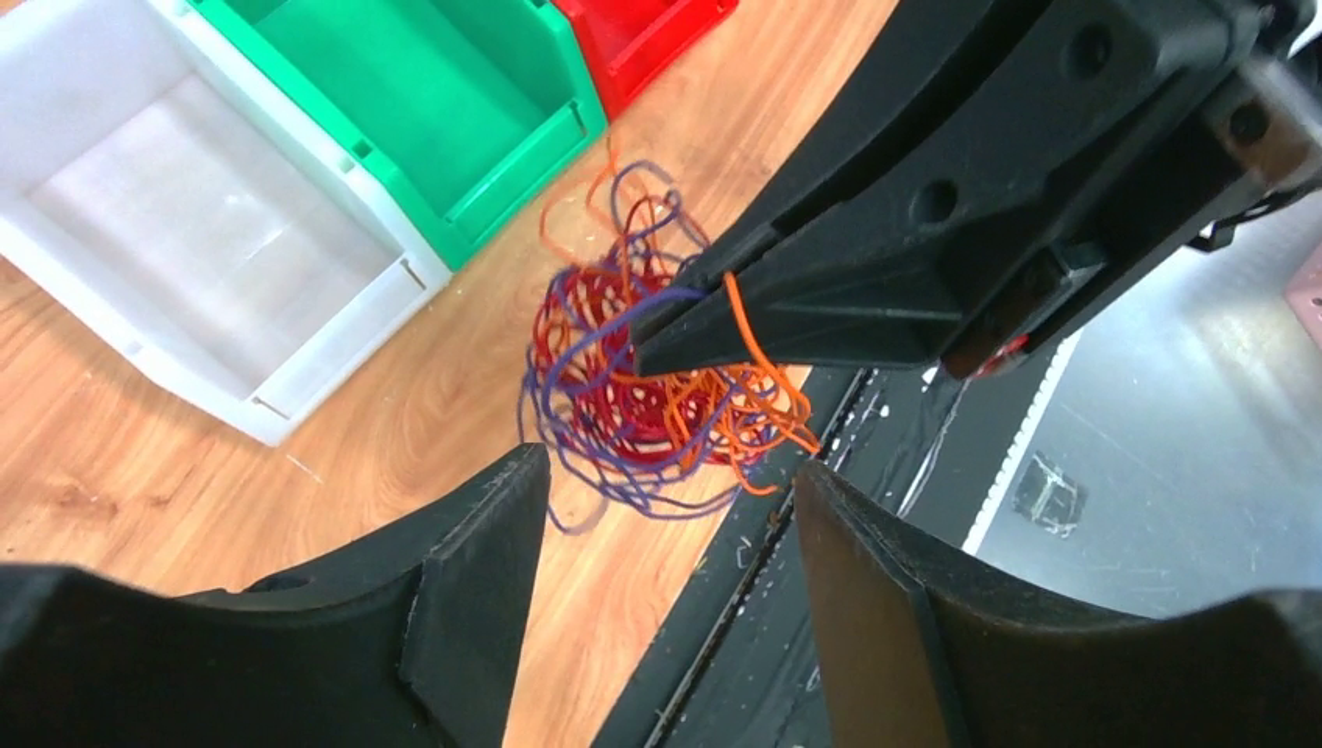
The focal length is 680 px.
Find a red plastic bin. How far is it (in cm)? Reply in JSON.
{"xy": [635, 42], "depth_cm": 36.5}
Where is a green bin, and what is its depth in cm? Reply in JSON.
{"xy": [443, 84], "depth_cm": 38.1}
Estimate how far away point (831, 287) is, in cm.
15.7
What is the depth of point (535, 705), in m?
0.369
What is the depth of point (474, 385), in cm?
37.5
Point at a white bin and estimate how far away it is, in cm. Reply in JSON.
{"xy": [200, 225], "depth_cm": 34.1}
